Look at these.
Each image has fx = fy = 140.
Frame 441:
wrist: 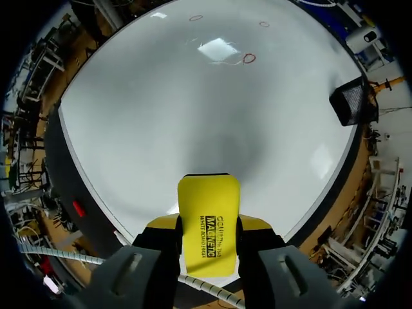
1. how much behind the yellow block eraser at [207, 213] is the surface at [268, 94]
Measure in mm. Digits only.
81
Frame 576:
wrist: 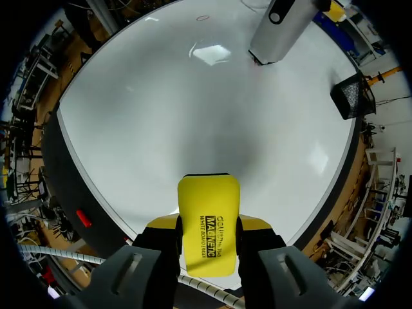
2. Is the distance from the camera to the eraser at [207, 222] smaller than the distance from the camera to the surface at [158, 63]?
yep
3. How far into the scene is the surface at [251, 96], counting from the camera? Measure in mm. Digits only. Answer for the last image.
173
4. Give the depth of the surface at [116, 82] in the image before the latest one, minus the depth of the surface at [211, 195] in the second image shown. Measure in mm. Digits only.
78
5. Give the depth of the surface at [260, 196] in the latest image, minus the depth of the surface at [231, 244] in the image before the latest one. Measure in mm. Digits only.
82
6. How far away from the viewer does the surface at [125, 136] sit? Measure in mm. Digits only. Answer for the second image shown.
164
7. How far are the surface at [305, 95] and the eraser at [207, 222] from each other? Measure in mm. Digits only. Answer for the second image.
247
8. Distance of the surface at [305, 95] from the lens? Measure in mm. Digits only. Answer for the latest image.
178
